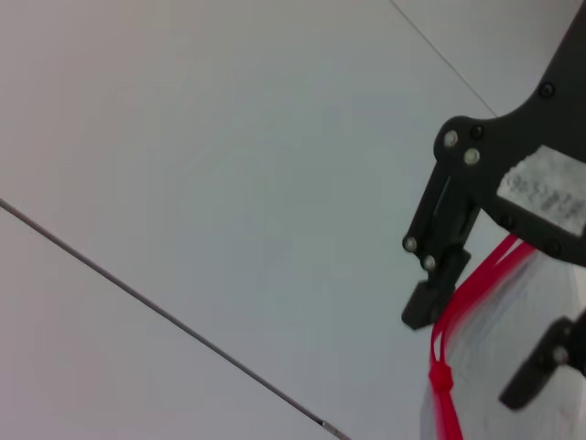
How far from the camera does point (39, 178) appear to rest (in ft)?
1.080

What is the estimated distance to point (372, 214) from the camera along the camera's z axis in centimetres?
47.6

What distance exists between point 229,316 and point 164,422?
77 mm

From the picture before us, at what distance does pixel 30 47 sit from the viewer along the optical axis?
34.3cm

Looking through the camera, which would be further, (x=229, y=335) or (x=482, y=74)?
(x=482, y=74)

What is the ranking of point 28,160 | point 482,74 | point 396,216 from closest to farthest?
point 28,160 < point 396,216 < point 482,74

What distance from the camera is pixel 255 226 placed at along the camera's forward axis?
1.332 feet

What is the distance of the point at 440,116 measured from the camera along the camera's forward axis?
22.28 inches

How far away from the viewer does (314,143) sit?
0.458 metres

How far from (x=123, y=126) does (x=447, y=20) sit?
41.2 centimetres

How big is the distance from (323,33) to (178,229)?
0.236 m

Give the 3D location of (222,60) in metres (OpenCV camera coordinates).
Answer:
(-0.048, -0.122, 0.423)

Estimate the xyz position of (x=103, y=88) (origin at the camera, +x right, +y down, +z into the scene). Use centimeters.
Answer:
(-11.9, -8.7, 36.4)

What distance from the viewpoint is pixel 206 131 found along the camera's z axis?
1.314ft

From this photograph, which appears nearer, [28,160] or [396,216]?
[28,160]

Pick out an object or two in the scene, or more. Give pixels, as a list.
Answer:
- zipper [469,293]

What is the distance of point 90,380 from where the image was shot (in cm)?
32.1

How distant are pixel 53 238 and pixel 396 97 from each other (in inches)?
13.41
